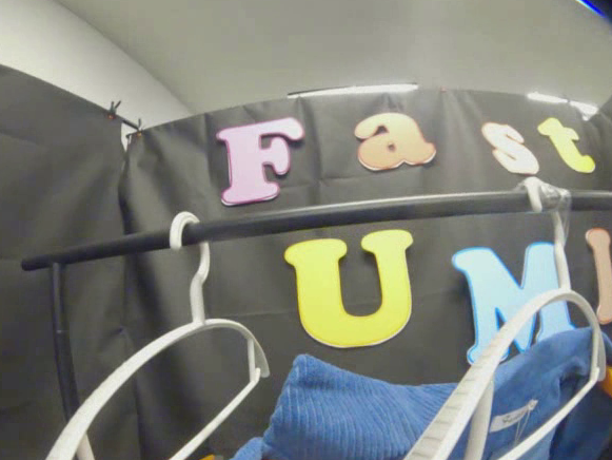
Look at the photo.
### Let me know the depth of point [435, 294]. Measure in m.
The depth is 0.79 m.

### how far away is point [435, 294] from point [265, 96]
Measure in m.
Best guess: 2.34 m.

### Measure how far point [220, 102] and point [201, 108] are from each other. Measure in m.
It comes to 0.17 m.

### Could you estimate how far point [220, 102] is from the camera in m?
2.57 m from the camera.

